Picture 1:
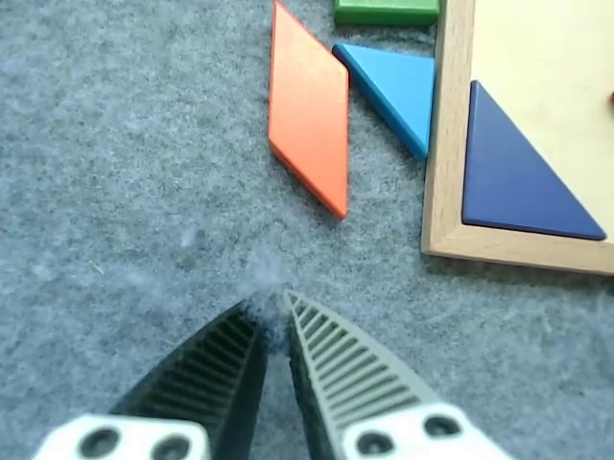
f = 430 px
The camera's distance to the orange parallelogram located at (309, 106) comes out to 5.4 in.
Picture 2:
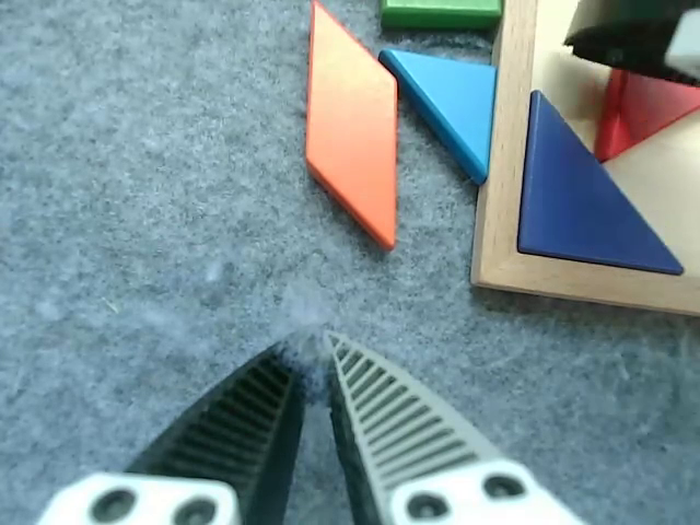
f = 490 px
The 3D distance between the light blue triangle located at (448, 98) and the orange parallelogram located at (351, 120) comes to 1.1 in.
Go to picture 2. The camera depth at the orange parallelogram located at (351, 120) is 5.4 in.
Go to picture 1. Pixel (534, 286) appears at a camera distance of 5.5 in.
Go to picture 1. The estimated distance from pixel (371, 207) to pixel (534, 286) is 2.3 in.
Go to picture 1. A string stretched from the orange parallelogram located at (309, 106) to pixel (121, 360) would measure 3.8 in.
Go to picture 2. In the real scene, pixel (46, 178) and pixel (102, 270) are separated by 1.2 in, point to point.
